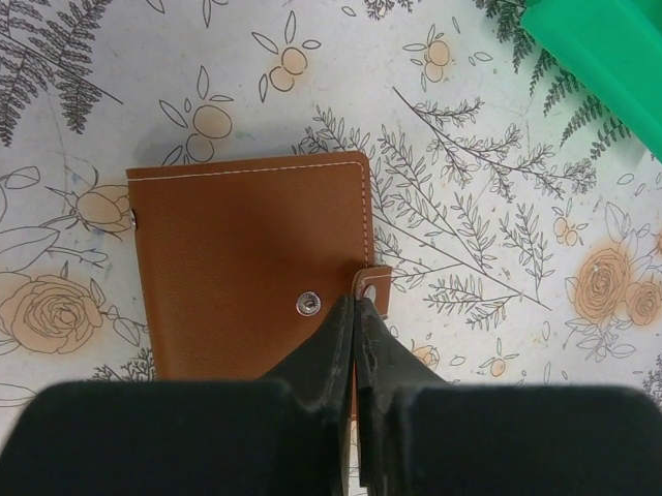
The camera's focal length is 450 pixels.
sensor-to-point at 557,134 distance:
21 cm
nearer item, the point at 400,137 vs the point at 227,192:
the point at 227,192
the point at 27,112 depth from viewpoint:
14 cm
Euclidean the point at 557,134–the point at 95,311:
21 cm
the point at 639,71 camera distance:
17 cm
